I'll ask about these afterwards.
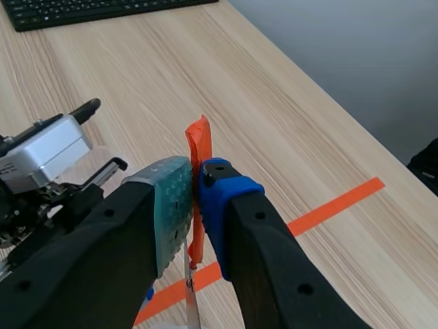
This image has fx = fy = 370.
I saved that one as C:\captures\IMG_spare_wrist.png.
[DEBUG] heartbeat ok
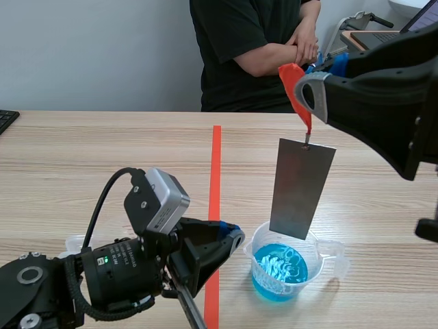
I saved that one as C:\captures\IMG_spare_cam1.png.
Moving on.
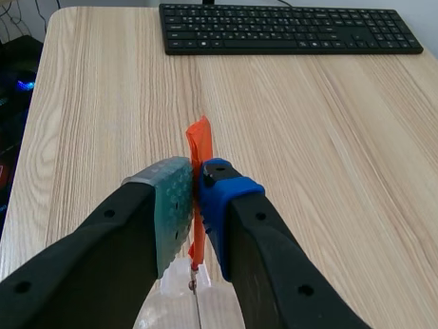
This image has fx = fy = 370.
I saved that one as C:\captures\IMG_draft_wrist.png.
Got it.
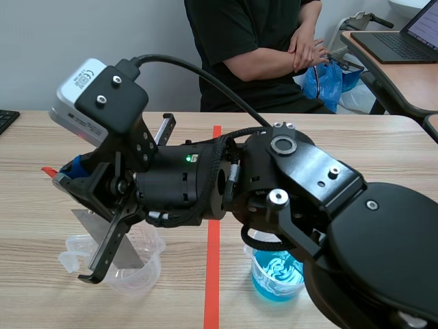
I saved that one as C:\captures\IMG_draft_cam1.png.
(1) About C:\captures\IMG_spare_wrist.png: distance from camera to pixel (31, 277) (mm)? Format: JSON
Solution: {"answer_mm": 66}
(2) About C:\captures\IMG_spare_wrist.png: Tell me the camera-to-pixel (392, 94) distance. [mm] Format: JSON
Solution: {"answer_mm": 1000}
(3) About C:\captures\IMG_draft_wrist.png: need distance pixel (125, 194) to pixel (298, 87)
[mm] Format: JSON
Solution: {"answer_mm": 434}
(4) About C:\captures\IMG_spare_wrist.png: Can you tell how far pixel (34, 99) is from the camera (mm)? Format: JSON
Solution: {"answer_mm": 545}
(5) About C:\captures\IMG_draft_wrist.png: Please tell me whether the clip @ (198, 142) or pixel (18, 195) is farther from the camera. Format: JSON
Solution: {"answer": "pixel (18, 195)"}
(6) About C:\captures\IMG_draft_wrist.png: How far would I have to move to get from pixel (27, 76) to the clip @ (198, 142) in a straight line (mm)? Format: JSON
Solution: {"answer_mm": 830}
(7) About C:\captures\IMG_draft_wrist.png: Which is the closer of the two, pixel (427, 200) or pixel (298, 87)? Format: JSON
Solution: {"answer": "pixel (427, 200)"}
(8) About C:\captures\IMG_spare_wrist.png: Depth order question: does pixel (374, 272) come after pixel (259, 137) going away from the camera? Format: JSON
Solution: {"answer": false}
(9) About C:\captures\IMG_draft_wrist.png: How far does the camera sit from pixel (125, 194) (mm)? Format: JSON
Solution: {"answer_mm": 97}
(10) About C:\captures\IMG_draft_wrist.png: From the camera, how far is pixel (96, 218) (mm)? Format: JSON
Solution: {"answer_mm": 87}
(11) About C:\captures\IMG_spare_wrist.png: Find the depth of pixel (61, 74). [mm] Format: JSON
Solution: {"answer_mm": 587}
